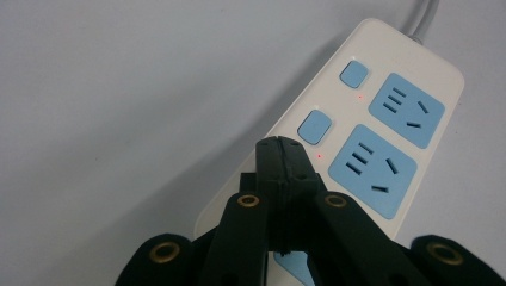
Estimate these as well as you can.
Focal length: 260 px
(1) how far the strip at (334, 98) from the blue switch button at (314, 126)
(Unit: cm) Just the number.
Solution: 2.1
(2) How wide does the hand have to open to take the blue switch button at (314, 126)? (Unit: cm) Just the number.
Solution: 1.2
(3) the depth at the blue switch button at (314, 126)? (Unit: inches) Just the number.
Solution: 4.8
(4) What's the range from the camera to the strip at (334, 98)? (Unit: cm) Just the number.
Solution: 13.1
